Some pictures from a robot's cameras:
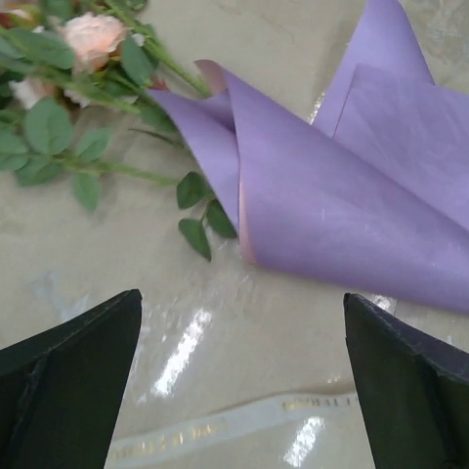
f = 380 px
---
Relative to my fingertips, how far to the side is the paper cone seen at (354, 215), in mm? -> right 72mm
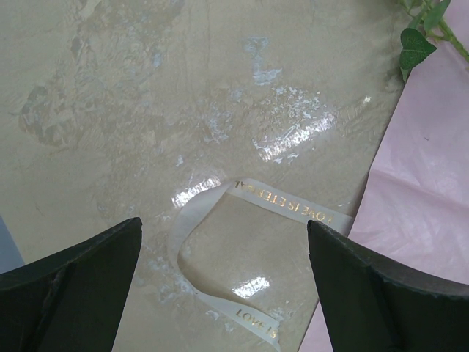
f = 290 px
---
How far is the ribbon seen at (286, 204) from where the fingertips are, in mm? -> 176mm
